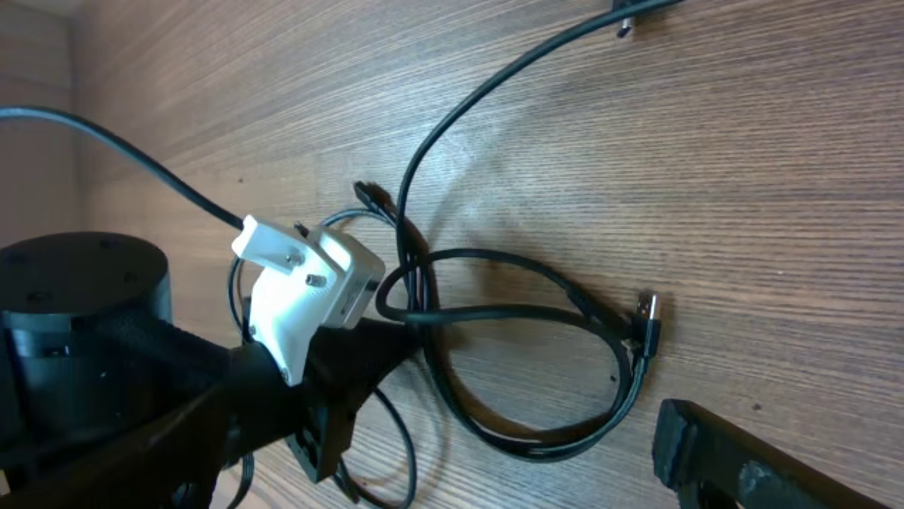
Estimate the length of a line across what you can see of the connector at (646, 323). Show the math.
Real span ≈ 3.3 cm
Opposite edges: (644, 356), (648, 292)
Span in pixels = √((648 − 644)² + (356 − 292)²) = 64 px
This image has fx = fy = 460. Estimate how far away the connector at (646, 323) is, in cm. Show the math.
Distance from the camera = focal length × real span / span in pixels = 460 × 3.3 / 64 = 23.7 cm
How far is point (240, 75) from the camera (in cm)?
43.9
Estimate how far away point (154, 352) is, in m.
0.18
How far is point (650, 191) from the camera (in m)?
0.23
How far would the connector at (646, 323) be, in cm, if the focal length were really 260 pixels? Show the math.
Distance from the camera = focal length × real span / span in pixels = 260 × 3.3 / 64 = 13.4 cm
